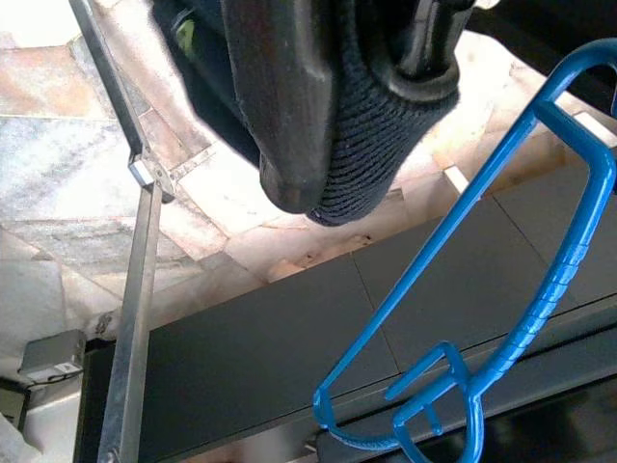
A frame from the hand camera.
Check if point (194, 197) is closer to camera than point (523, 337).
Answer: no
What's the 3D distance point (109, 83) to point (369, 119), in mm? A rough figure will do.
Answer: roughly 620 millimetres
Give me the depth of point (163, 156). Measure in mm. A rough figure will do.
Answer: I'd estimate 887 millimetres.
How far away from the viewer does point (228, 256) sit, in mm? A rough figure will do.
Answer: About 1219 millimetres.
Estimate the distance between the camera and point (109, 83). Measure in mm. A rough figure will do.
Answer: Estimated at 562 millimetres.
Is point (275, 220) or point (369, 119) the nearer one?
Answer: Point (369, 119) is the nearer one.
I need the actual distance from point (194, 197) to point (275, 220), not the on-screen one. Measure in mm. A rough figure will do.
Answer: I get 253 millimetres.
